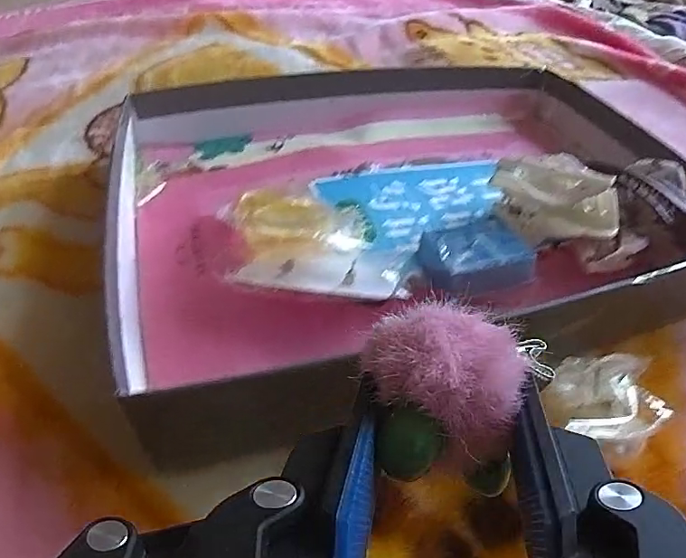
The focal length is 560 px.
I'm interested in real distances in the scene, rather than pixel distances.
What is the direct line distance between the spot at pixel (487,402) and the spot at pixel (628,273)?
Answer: 16.5 cm.
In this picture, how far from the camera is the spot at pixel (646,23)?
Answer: 122.6 cm.
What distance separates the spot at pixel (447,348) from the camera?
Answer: 10.8 cm.
